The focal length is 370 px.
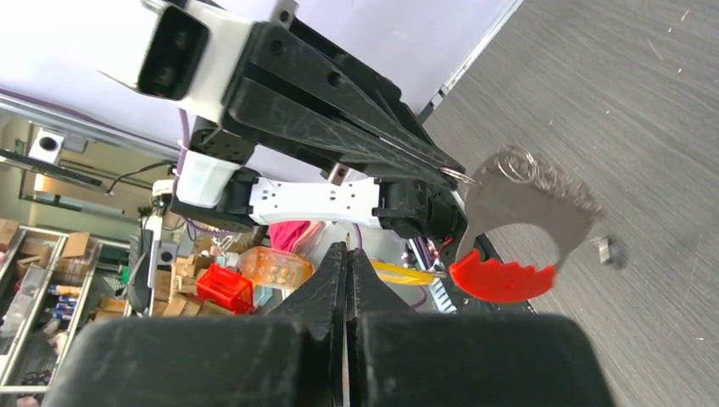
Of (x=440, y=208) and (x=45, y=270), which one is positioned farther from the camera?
(x=45, y=270)

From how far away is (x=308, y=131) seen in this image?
0.625 feet

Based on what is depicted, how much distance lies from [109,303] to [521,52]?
161.07 inches

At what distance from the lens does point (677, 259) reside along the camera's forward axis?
13.80 inches

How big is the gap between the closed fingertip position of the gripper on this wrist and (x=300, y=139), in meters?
0.073

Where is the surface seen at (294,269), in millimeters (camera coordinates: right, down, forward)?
(-143, 145, 870)

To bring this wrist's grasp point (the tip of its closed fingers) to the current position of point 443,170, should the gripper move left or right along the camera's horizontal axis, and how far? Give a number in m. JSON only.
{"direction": "right", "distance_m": 0.047}

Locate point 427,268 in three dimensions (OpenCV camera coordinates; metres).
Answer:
(0.122, 0.101, 0.614)

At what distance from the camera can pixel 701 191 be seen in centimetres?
35.0

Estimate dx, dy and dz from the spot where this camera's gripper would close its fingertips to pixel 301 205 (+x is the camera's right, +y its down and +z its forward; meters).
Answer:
(-0.074, -0.022, 0.380)

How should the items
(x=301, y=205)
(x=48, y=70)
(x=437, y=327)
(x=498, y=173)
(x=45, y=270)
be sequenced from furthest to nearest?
1. (x=45, y=270)
2. (x=48, y=70)
3. (x=301, y=205)
4. (x=498, y=173)
5. (x=437, y=327)

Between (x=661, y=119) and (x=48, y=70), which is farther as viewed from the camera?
(x=48, y=70)

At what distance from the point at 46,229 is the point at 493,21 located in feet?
14.040

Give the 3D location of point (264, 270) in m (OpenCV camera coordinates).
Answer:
(-0.204, 0.140, 0.829)

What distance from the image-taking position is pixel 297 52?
0.181 meters

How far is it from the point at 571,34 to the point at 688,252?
1.085ft

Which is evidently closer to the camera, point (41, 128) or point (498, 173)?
point (498, 173)

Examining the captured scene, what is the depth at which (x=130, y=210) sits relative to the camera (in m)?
4.646

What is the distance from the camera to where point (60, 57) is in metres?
0.576

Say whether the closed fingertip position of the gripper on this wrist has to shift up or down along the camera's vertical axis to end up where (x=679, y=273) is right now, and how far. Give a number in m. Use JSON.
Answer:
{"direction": "down", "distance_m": 0.044}

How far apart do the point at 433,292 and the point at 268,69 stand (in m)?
0.481

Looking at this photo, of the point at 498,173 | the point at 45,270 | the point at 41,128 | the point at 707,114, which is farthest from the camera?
the point at 45,270

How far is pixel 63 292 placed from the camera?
126.27 inches

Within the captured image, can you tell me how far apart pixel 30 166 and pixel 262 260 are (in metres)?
0.438

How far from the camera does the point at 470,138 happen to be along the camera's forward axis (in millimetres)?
612

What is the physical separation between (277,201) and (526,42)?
0.457 m

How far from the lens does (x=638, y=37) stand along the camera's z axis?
0.434 metres
